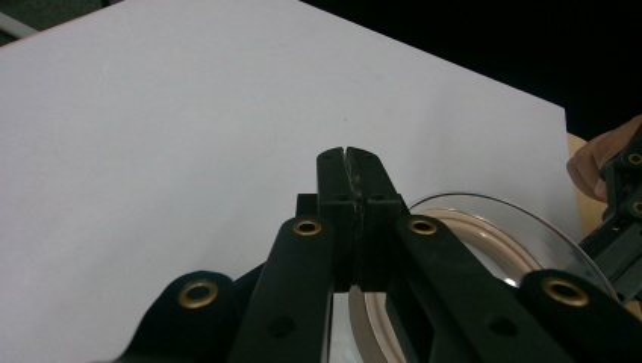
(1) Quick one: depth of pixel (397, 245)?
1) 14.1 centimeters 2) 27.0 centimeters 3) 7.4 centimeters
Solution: 3)
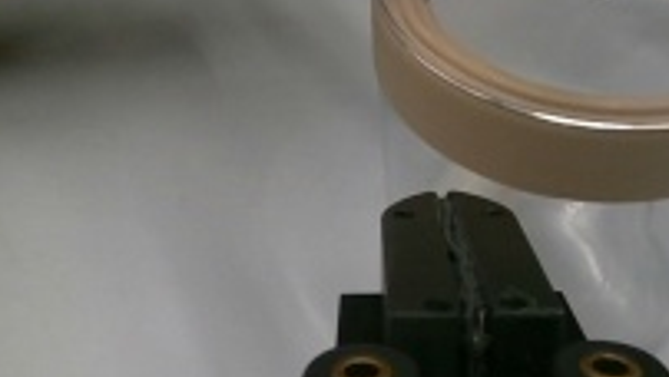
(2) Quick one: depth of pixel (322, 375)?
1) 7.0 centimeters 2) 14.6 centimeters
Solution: 1)
